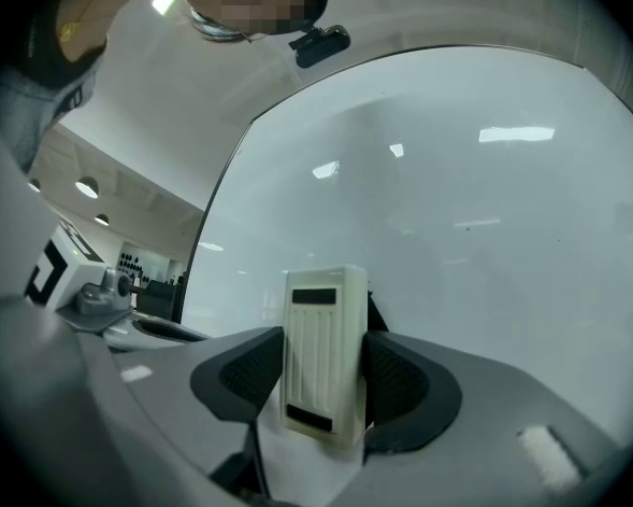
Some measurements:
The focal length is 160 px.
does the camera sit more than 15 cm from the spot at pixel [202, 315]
Yes.
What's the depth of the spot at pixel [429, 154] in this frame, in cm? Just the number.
12.5
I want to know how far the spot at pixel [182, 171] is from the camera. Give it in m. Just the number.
1.776
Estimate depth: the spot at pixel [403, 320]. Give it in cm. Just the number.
10.5
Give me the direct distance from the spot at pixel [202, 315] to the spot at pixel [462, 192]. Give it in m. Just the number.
0.403
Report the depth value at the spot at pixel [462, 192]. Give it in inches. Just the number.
4.0
